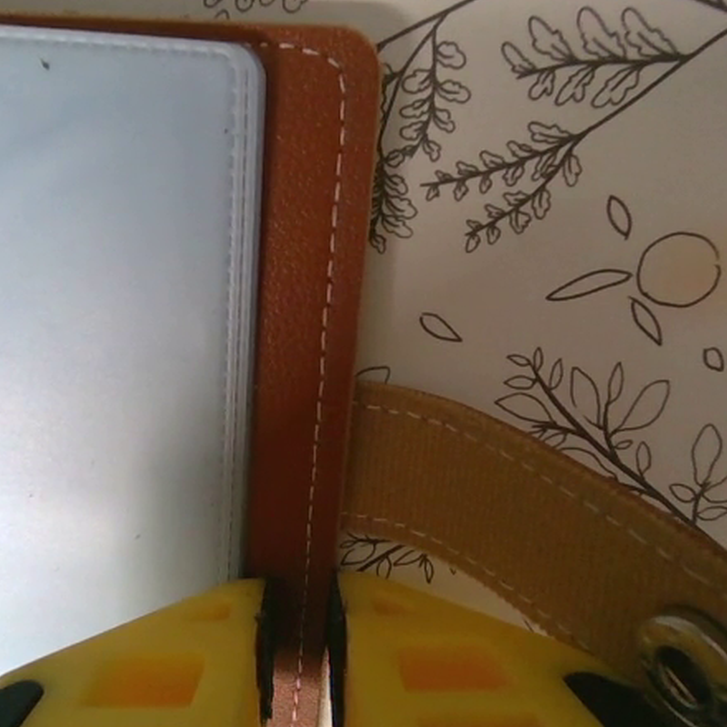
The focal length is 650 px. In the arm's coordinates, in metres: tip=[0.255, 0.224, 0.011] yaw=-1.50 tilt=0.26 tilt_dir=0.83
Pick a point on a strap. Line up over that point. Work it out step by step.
Strap: pixel (446, 481)
Where the gripper would land: (300, 603)
Offset right in the image ≈ 0.020 m
Offset up in the image ≈ 0.022 m
Image right, in the arm's axes = (cos(yaw), sin(yaw)) = (cos(-1.50), sin(-1.50)) = (0.071, -0.997)
Image up, in the arm's axes = (-sin(yaw), cos(yaw)) = (0.997, 0.071)
Move = offset right · image right + offset up · image up = 0.020 · (0.071, -0.997) + 0.022 · (0.997, 0.071) = (0.023, -0.018) m
New position = tip + move = (0.255, 0.224) + (0.023, -0.018) = (0.278, 0.206) m
Length of the move = √(0.023² + (-0.018)²) = 0.029 m
Lined up already (within 0.02 m)? 0.029 ≥ 0.02, so no
